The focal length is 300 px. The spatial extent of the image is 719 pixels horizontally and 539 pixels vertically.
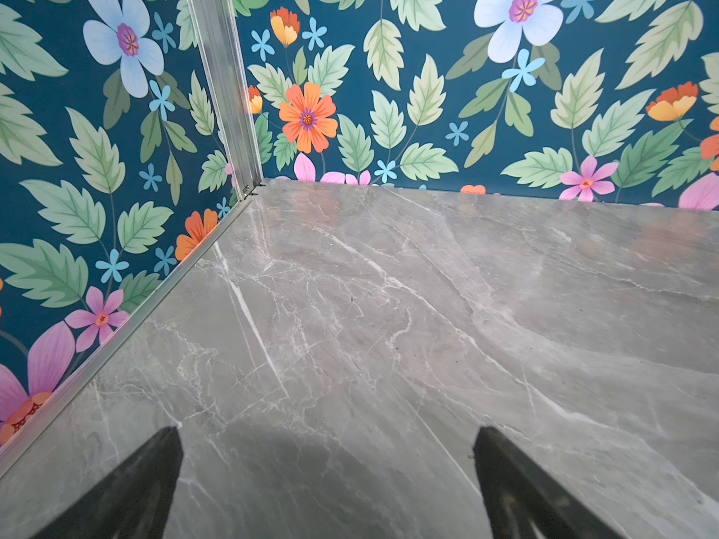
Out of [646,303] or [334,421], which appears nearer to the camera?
[334,421]

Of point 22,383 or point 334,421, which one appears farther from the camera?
point 22,383

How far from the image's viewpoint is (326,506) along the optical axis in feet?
0.518

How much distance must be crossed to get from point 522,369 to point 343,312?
13.7 centimetres

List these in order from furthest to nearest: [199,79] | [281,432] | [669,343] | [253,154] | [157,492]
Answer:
1. [253,154]
2. [199,79]
3. [669,343]
4. [281,432]
5. [157,492]

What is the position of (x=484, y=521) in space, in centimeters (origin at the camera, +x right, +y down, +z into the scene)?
(6.2, 11.9, 15.8)

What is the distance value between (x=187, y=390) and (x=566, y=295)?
1.031ft

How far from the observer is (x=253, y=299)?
26.9cm

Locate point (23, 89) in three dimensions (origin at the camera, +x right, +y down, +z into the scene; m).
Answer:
(-0.254, -0.128, 0.206)

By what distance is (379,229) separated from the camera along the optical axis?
1.168 ft

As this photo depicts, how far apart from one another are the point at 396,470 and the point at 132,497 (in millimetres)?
145

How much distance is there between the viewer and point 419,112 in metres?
0.409

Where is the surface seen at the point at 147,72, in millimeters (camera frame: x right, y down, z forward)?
(-228, -198, 305)

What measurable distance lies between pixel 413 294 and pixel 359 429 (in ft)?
0.403

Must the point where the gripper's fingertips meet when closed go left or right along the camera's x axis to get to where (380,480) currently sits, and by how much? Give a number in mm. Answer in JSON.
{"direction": "right", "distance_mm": 20}

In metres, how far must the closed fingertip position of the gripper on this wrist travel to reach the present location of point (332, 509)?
0.092

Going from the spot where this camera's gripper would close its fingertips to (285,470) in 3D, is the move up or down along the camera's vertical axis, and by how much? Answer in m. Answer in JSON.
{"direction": "down", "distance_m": 0.057}

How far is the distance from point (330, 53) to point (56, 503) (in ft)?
1.531

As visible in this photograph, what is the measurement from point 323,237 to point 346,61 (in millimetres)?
223

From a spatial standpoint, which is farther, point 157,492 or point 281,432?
point 281,432

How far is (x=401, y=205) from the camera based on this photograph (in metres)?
0.399

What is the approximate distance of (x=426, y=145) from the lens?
1.412ft

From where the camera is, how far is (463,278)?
294mm

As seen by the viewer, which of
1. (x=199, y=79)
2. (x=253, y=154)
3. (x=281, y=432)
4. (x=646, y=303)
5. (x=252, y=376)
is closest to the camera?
(x=281, y=432)

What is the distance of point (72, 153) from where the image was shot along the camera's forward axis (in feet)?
0.801

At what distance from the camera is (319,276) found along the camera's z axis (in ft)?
0.964

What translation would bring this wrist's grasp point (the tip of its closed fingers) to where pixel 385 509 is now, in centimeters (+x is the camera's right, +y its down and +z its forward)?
(2.2, 6.6, 6.4)
